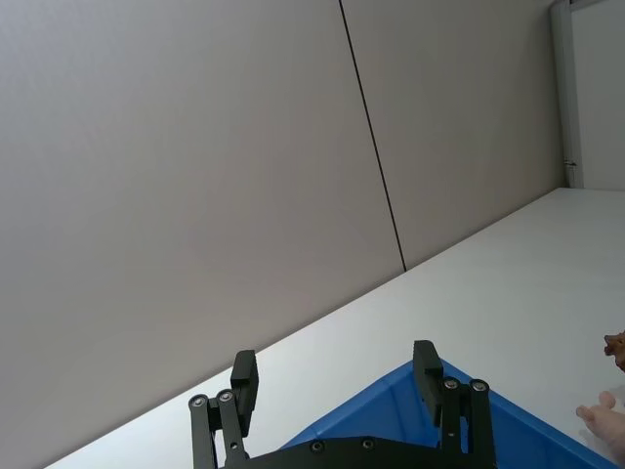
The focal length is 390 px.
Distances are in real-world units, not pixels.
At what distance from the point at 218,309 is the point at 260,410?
0.145 metres

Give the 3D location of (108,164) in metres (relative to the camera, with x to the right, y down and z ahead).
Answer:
(-0.233, -0.073, 0.435)

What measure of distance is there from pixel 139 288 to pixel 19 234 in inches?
5.32

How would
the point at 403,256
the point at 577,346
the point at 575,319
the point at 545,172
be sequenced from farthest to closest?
the point at 545,172 > the point at 403,256 > the point at 575,319 > the point at 577,346

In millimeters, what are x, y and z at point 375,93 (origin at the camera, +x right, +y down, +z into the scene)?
(94, -207, 587)

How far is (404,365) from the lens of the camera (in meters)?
0.338

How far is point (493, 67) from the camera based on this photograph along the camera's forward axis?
27.05 inches

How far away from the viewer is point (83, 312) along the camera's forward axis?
441 mm

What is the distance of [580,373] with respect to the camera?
0.363 m

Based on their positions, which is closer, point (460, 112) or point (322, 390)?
point (322, 390)

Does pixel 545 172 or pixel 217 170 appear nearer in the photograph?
pixel 217 170

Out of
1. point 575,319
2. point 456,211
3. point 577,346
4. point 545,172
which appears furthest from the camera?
point 545,172

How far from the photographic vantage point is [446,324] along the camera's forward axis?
490 mm

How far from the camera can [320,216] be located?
572 mm

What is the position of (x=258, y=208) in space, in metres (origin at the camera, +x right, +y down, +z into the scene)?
(-0.076, -0.027, 0.525)

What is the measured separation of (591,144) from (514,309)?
0.471m

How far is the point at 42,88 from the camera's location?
0.397m

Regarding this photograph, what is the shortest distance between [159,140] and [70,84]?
10.3cm

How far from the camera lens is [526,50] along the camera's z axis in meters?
0.718

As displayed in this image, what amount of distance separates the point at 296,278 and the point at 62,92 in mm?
364

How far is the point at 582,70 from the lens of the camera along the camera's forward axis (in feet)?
2.337

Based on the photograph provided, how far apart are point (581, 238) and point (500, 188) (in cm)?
18.5

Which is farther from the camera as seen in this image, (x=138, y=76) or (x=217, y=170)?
(x=217, y=170)
